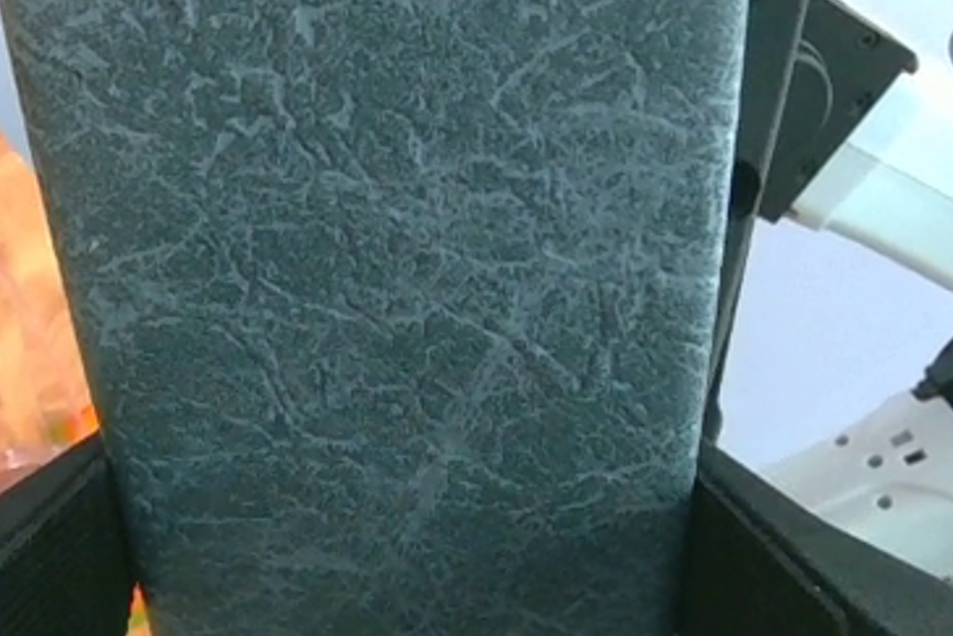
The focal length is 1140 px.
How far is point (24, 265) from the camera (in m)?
0.597
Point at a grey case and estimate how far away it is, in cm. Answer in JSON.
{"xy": [380, 17], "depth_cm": 9.1}
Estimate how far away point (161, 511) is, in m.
0.117
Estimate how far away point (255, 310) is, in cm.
10.5
